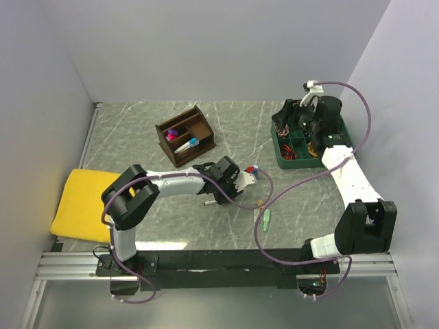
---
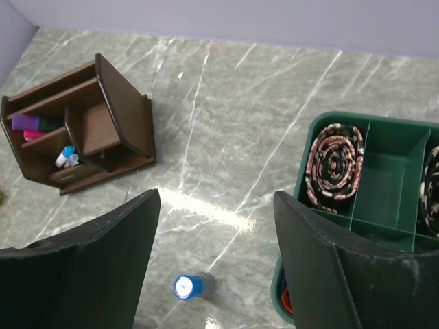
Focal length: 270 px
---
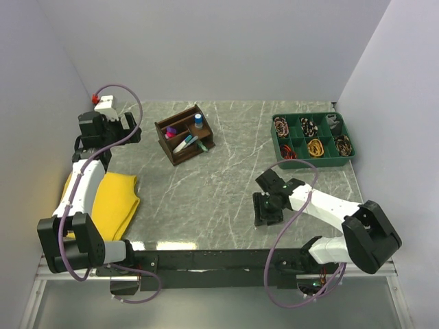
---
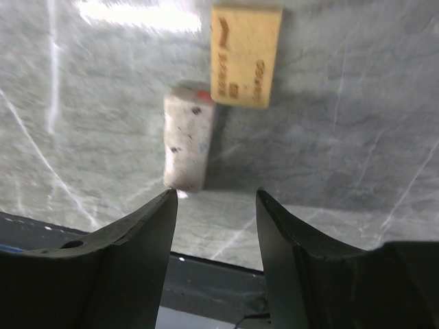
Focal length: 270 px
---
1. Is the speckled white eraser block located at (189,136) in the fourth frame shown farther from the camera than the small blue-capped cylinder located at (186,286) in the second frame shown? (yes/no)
no
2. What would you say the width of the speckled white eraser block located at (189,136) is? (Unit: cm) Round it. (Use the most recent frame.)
~2 centimeters
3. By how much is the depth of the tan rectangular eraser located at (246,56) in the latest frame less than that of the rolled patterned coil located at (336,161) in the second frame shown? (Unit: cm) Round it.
26 centimeters
